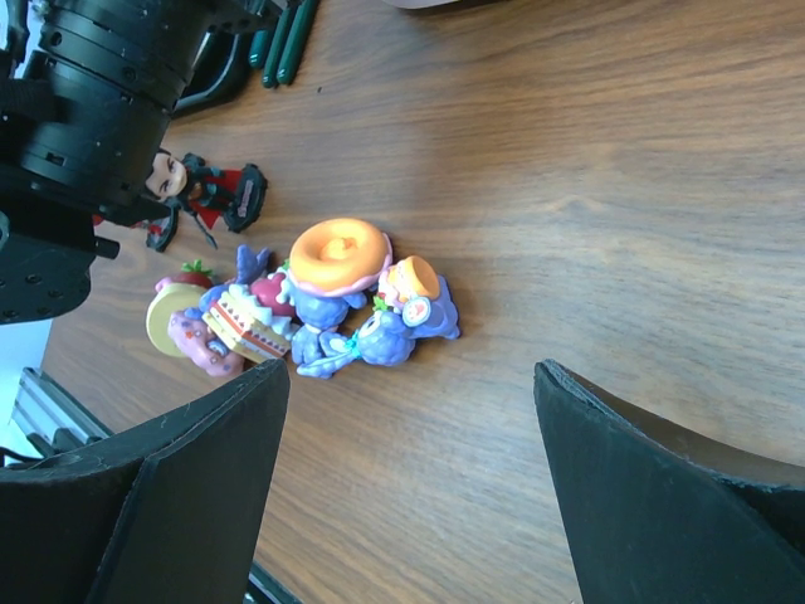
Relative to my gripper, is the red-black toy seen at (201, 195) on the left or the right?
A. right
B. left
B

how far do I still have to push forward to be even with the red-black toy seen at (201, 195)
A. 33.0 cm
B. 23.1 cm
B

